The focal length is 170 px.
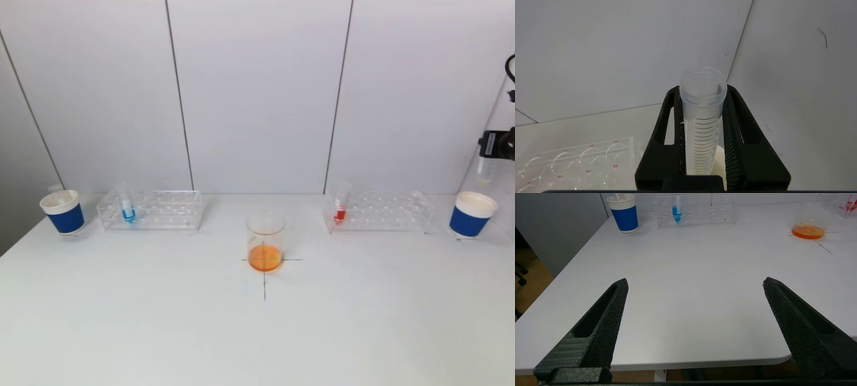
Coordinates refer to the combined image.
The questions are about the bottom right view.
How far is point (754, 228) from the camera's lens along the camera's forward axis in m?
0.49

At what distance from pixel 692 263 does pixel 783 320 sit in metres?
0.29

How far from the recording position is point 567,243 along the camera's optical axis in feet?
2.73

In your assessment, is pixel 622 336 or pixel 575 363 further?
pixel 622 336

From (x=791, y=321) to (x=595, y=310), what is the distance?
10.2 centimetres

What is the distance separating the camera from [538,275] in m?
1.76

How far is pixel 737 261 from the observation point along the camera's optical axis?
37.0 centimetres

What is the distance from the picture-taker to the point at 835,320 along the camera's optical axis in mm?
245

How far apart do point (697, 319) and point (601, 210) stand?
27.01 inches

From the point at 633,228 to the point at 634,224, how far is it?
1.1 centimetres

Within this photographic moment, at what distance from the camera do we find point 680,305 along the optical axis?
287 millimetres

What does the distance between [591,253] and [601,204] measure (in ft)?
1.20

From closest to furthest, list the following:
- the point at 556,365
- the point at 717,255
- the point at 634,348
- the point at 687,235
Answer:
the point at 556,365 < the point at 634,348 < the point at 717,255 < the point at 687,235

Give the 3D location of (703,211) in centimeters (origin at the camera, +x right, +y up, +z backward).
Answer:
(6.3, 25.5, -57.4)

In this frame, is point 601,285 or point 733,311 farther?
point 601,285

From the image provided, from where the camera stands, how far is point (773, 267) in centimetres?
34.6

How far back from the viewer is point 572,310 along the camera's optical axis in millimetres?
296

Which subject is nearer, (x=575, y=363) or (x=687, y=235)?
(x=575, y=363)

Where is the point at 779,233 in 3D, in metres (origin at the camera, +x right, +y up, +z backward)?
(0.255, 0.147, -0.457)

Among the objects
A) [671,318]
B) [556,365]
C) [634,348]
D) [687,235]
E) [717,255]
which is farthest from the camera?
[687,235]

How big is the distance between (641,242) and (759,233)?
1.048 feet

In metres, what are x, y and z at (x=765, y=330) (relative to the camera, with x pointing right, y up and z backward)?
(0.113, -0.059, -0.241)

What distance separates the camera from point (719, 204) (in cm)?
61.6
